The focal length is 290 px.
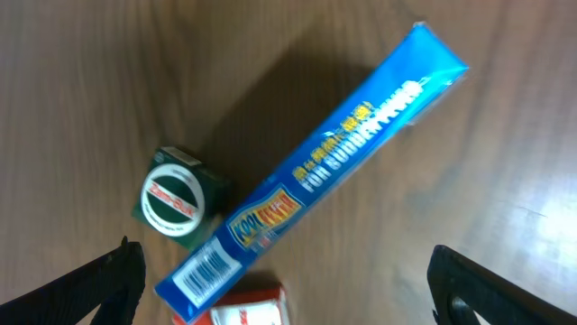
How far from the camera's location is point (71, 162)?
0.28m

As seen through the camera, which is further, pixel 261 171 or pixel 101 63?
pixel 101 63

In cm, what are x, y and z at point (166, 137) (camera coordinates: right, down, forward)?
(-10.4, -2.0, 25.4)

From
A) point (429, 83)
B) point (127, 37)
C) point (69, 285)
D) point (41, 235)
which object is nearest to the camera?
point (69, 285)

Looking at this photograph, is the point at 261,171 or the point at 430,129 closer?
the point at 430,129

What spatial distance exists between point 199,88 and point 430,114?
179 millimetres

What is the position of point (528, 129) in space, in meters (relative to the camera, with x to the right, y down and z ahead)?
(0.158, -0.021, 0.189)

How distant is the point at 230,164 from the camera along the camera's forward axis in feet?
0.79

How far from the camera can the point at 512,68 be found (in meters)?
0.19

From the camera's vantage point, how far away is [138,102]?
0.26 m

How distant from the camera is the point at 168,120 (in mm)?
252

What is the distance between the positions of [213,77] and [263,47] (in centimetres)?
4.8

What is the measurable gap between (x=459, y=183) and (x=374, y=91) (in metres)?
0.13

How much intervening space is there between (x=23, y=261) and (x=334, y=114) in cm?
36.8

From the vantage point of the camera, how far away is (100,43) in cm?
26.4

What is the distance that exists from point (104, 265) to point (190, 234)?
0.511 ft

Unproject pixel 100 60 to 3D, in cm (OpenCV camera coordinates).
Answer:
(-17.0, -9.3, 26.5)

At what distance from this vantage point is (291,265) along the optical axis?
0.23 metres

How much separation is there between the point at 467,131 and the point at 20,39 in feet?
1.34

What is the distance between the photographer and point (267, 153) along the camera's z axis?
0.23 metres

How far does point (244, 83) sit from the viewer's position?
0.767 ft

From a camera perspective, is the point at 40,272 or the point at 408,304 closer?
the point at 408,304

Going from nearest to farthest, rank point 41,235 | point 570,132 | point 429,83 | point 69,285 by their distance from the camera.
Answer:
1. point 69,285
2. point 429,83
3. point 570,132
4. point 41,235
